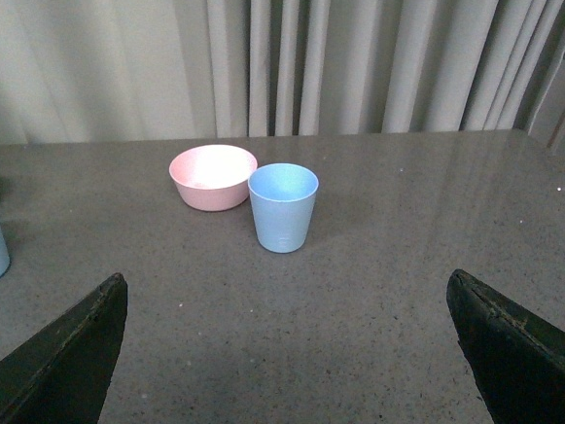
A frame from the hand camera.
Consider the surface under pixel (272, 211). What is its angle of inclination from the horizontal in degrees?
81

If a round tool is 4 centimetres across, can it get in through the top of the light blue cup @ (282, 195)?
yes

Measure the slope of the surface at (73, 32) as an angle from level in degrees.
85

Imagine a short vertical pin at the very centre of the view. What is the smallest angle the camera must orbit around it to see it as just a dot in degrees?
54

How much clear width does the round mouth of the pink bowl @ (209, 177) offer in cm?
11

